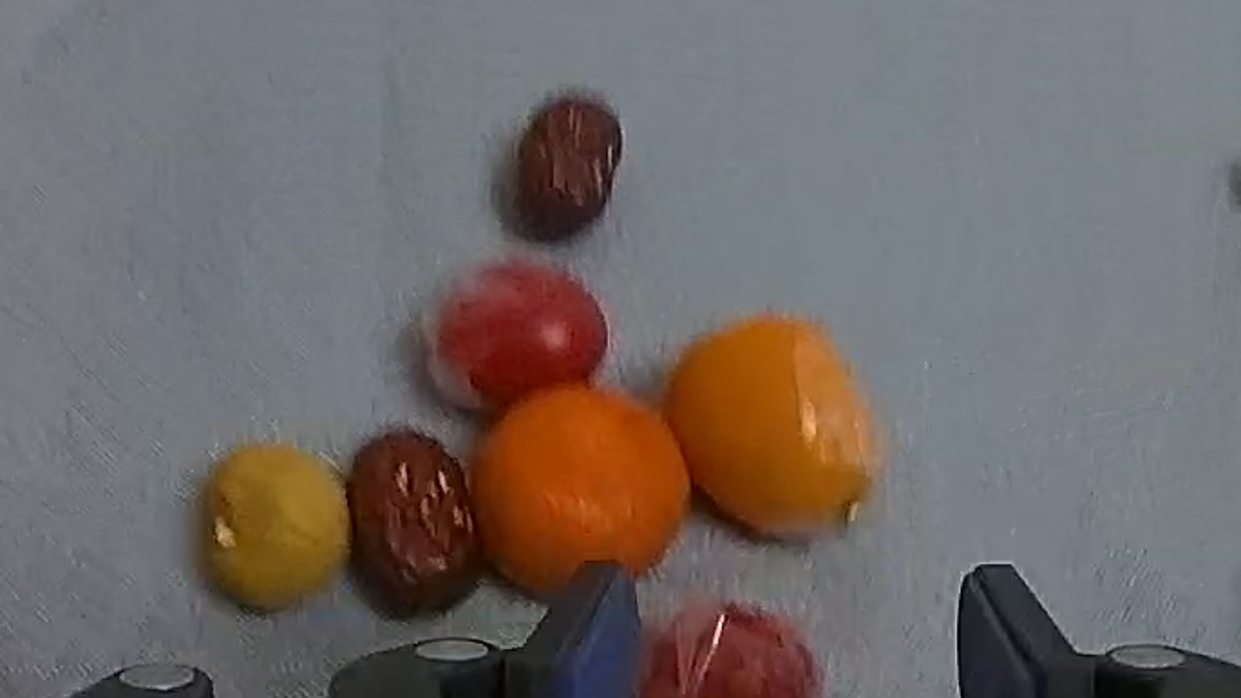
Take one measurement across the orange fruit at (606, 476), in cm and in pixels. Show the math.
Real span ≈ 3.7 cm
Edge pixels: (476, 510), (682, 457)
Apparent span = √((682 - 476)² + (510 - 457)²) = 213 px
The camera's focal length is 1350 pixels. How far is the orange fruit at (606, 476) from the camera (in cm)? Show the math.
Distance = focal length · real span / apparent span = 1350 · 3.7 / 213 = 23.5 cm
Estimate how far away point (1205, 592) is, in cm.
25.1
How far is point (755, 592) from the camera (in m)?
0.24
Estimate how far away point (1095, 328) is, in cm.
29.3
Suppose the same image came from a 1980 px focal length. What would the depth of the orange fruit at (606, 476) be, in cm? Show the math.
Distance = focal length · real span / apparent span = 1980 · 3.7 / 213 = 34.4 cm
